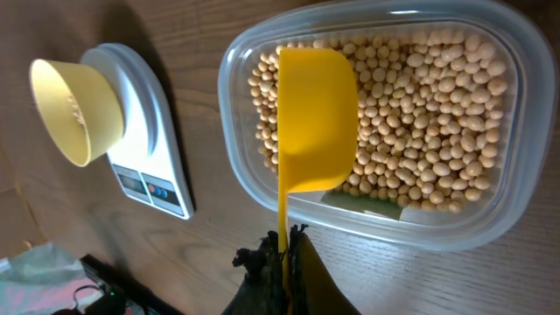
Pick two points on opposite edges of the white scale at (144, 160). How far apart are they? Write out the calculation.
Actual size: about 22.0 cm
Edge pixels: (113, 43), (161, 210)
Size in the image = sqrt((161 - 113)^2 + (210 - 43)^2) = 174 px
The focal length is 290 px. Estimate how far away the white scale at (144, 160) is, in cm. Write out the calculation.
Depth = focal length * actual size / size in the image = 290 * 22.0 / 174 = 36.7 cm
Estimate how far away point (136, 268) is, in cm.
57.8
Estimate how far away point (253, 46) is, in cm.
16.5
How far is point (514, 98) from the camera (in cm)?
11.2
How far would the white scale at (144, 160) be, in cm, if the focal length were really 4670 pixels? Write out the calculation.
Depth = focal length * actual size / size in the image = 4670 * 22.0 / 174 = 590.5 cm
